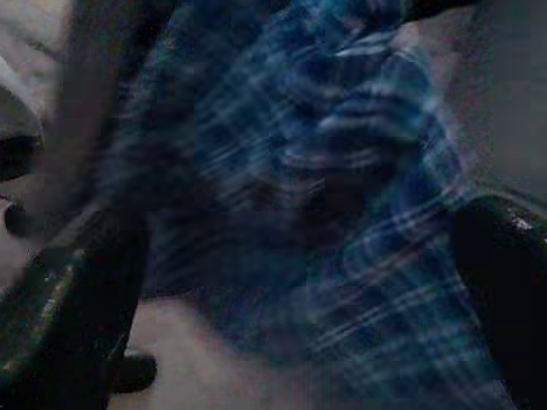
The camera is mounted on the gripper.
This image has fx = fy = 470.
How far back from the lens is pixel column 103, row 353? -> 7.9 centimeters
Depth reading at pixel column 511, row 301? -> 8.3 centimeters
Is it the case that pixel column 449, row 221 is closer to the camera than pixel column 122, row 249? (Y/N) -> N
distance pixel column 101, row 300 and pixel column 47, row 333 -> 1.4 centimeters
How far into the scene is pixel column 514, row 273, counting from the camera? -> 8.2 centimeters
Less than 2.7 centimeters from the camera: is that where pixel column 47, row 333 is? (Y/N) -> N
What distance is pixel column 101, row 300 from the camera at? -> 7.5 centimeters
